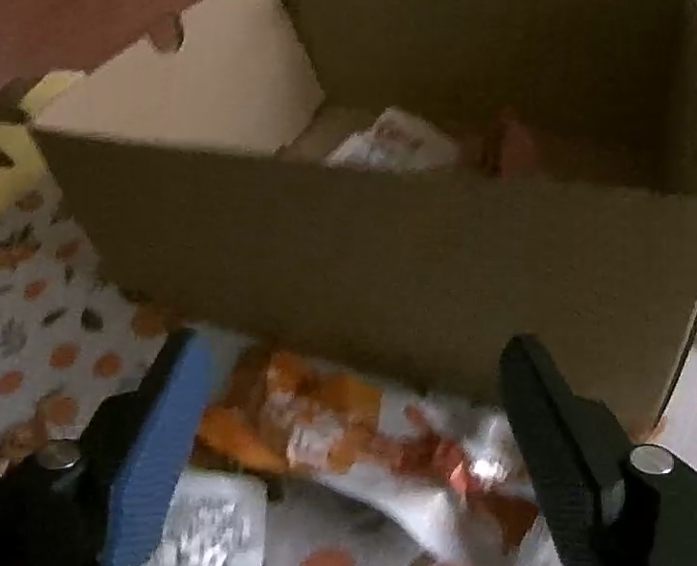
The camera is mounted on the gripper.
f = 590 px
Prompt: closest to cam between the surface at (380, 195) and the surface at (297, 342)?
Response: the surface at (380, 195)

Prompt: does the surface at (472, 91) sit closer to the lens than the surface at (527, 242) does
Answer yes or no.
Response: no

Prompt: Pick the nearer of the surface at (450, 160) and the surface at (71, 389).
Response: the surface at (71, 389)

Prompt: What's the camera's distance to the surface at (67, 269) in centimeters?
Response: 37.9 cm

